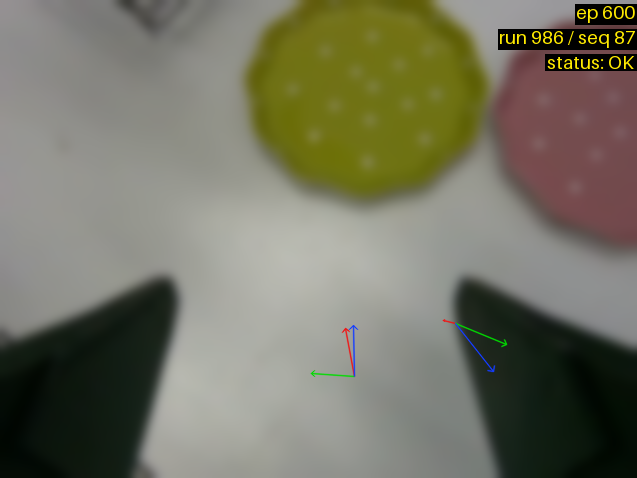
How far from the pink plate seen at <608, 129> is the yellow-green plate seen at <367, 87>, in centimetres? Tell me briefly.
Around 19.4 centimeters, point to point.

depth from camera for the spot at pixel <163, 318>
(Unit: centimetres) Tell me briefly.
It's 13.9 centimeters away.

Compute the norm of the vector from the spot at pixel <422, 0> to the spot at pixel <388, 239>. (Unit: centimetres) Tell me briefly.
The distance is about 20.7 centimeters.

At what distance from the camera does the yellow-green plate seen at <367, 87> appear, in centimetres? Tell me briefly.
That's 38.4 centimeters.

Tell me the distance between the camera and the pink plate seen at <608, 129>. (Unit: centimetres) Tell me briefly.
Around 36.7 centimeters.

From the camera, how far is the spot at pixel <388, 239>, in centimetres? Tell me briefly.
I'd estimate 35.8 centimeters.

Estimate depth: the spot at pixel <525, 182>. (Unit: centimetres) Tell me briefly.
34.9 centimeters, roughly.

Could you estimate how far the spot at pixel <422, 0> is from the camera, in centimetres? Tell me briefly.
The spot at pixel <422, 0> sits about 38.8 centimeters away.

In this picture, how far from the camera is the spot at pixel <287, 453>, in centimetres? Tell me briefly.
I'd say 32.3 centimeters.

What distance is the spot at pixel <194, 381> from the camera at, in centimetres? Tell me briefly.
Maybe 33.7 centimeters.

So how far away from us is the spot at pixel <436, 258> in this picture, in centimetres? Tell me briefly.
Its depth is about 35.3 centimeters.

